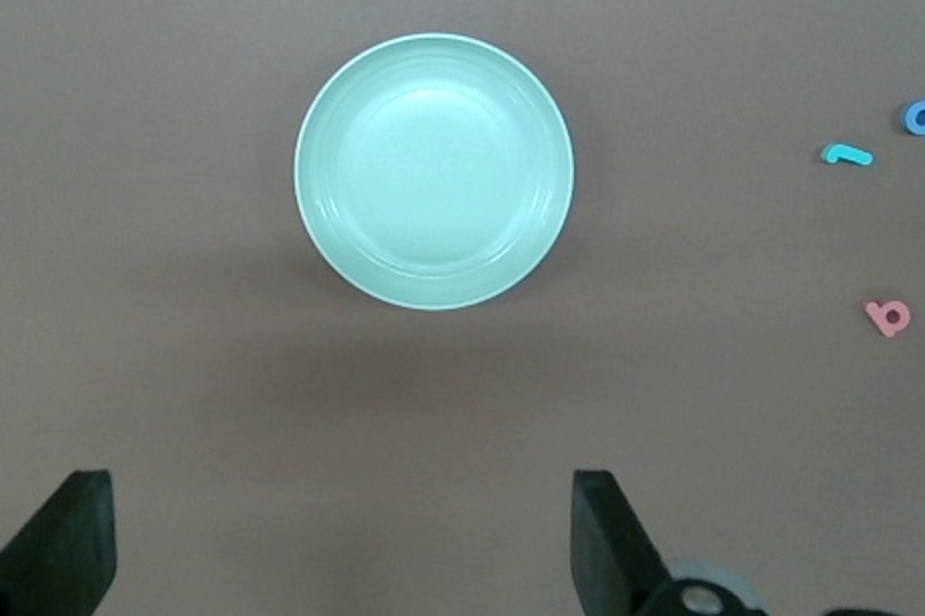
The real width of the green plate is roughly 7.7 inches.
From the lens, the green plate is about 22.5 inches away.
